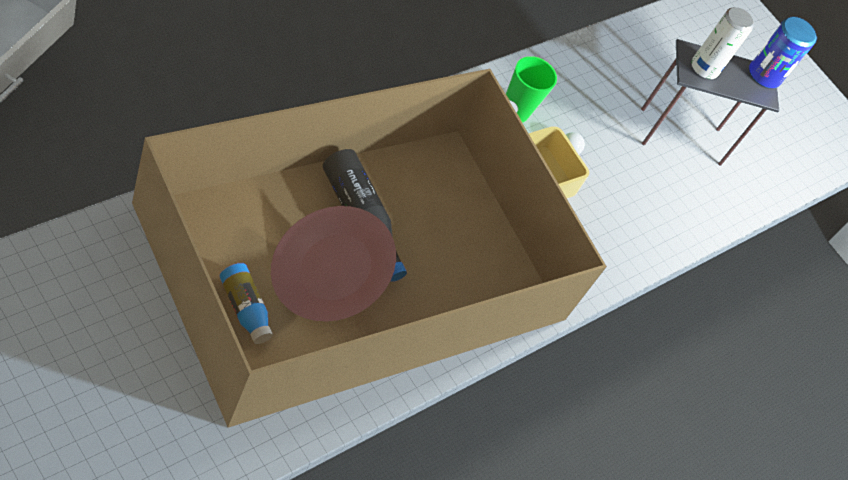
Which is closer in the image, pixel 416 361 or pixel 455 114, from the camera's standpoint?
pixel 416 361

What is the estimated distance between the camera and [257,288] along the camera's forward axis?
2.005 metres

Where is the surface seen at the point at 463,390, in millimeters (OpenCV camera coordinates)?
(83, 314, 2732)

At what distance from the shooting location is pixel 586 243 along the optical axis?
2.040 m

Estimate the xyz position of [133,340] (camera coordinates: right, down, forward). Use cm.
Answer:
(-42.2, 14.6, 190.0)

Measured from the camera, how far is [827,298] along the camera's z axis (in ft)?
10.422

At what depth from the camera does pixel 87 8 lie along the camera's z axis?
117.58 inches

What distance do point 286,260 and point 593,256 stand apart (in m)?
0.478

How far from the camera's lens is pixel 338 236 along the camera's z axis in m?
2.052

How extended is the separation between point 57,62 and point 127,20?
0.686 feet

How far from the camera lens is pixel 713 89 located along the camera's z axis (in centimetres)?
227.8

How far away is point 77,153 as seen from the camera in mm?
2768

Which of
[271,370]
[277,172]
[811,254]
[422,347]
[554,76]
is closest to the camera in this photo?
[271,370]

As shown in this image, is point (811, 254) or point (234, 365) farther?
point (811, 254)

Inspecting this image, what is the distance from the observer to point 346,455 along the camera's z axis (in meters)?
2.573

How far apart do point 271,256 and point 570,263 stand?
1.558 feet

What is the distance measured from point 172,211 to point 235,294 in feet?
0.552
